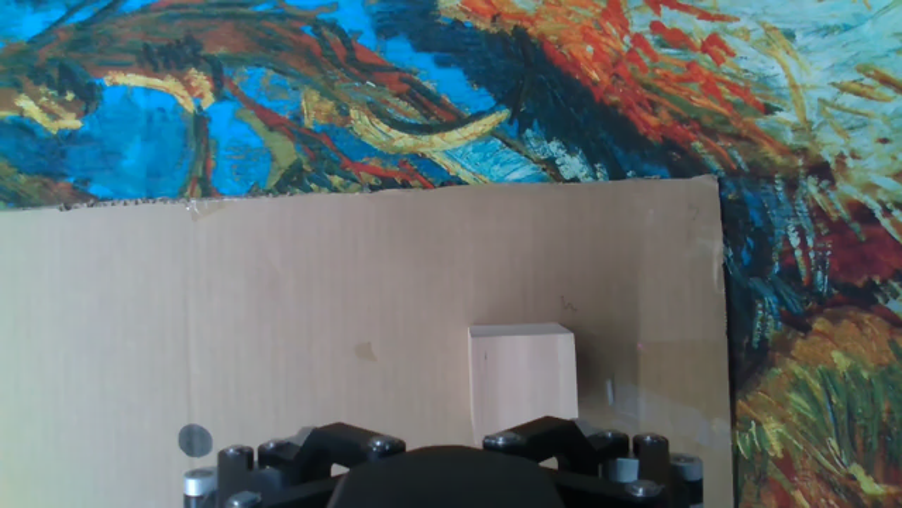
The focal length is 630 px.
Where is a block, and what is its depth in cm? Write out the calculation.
Pixel: (522, 353)
Edge pixels: (471, 385), (575, 380)
Size in pixels = sqrt((575 - 471)**2 + (385 - 380)**2) = 104 px
Real size ~ 5.8 cm
Depth = focal length * real size / size in pixels = 630 * 5.8 / 104 = 35.1 cm
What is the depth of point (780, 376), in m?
0.421
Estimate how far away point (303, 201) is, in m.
0.410
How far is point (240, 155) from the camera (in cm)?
41.2
